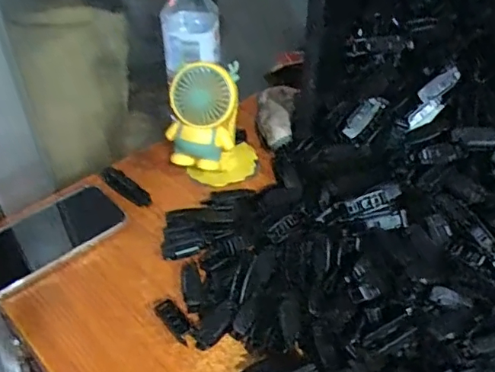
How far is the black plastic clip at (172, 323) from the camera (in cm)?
44.5
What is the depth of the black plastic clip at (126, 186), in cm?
57.8
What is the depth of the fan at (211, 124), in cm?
56.1
